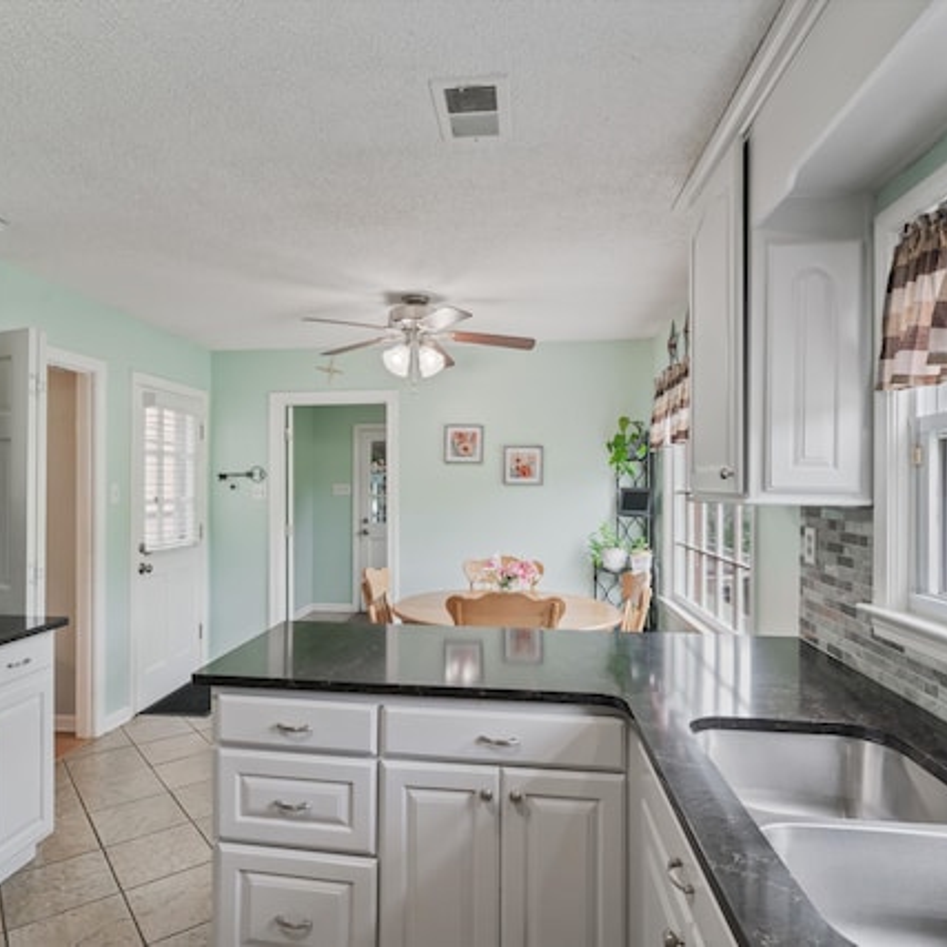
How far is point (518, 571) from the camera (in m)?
3.44
